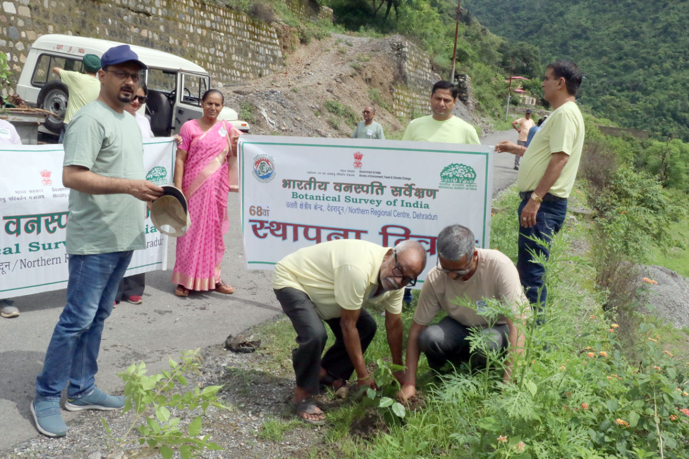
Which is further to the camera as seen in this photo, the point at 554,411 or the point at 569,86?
the point at 569,86

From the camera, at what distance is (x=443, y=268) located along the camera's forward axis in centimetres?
308

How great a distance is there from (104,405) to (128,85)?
1745 mm

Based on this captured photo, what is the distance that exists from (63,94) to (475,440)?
911 centimetres

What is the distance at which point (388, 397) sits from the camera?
3004mm

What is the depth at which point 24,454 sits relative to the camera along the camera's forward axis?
2730mm

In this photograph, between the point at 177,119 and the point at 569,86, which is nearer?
the point at 569,86

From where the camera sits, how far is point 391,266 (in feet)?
9.64

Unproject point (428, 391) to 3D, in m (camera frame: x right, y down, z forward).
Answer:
(0.49, 0.95, 3.34)

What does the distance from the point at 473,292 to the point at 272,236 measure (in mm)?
2102

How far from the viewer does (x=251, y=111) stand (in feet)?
50.1

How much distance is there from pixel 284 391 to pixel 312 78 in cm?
1939

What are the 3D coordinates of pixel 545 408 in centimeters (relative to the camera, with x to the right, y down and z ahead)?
(86, 77, 244)

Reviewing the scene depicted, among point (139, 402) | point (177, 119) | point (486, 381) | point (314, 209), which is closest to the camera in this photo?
point (139, 402)

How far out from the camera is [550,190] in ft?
12.5

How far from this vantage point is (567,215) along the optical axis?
930 cm

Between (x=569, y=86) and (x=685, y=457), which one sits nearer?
(x=685, y=457)

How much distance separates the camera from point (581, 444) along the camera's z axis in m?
2.40

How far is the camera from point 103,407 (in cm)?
317

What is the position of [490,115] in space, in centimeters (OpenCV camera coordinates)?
(991, -776, 3862)

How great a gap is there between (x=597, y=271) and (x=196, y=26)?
16741 millimetres

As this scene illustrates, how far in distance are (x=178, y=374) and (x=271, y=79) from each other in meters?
20.9

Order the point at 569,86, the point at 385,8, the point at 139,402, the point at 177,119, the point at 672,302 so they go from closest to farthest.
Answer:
1. the point at 139,402
2. the point at 569,86
3. the point at 672,302
4. the point at 177,119
5. the point at 385,8
